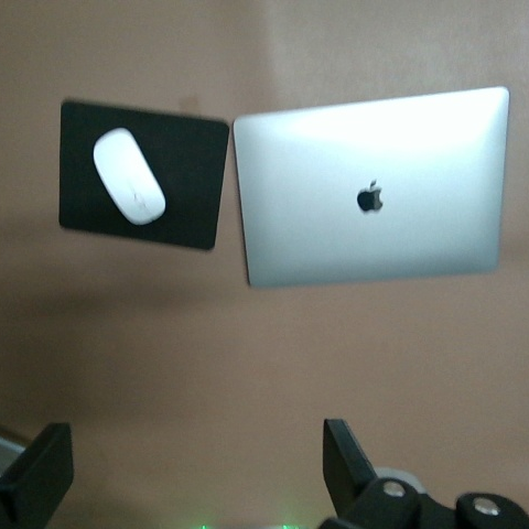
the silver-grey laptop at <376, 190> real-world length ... 30.0 cm
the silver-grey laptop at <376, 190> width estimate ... 20.9 cm
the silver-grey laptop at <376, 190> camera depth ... 49.9 cm
